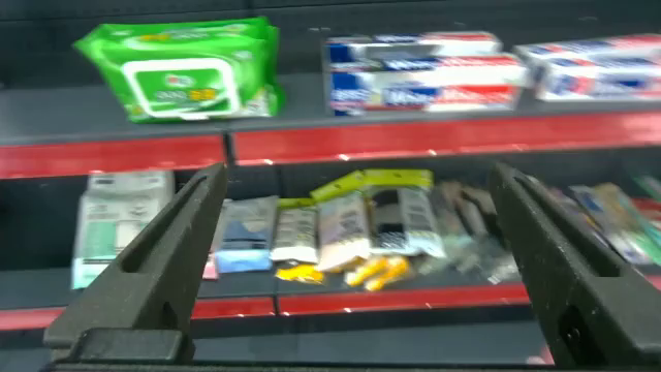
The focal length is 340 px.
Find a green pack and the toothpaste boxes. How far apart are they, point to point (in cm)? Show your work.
Green pack: pixel (177, 68), depth: about 36.9 cm
Toothpaste boxes: pixel (423, 69), depth: about 38.5 cm
Gap across the image: about 27.2 cm
Depth gap = 38.5 - 36.9 = 1.6 cm
Distance = sqrt(gap across the image^2 + depth gap^2) = sqrt(27.2^2 + 1.6^2) = 27.2 cm
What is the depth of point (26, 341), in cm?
104.2
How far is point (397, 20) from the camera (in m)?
0.62
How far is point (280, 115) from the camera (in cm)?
42.2
